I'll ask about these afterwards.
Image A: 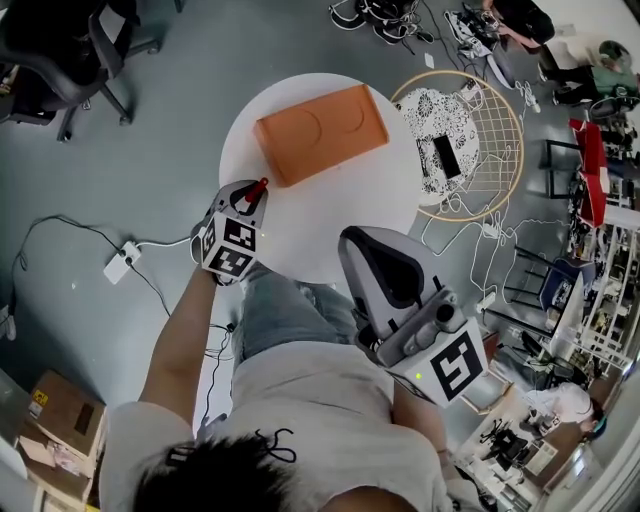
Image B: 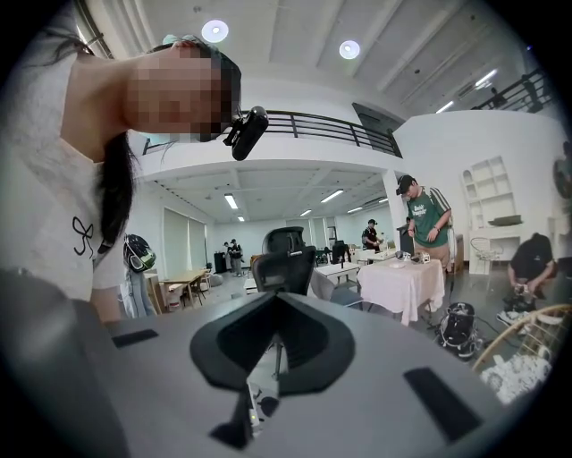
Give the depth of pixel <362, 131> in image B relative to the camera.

8.7 feet.

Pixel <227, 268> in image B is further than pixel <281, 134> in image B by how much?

8.8 feet.

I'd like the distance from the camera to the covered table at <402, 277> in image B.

2.6 feet.

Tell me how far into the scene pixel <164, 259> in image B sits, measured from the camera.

8.8 feet.

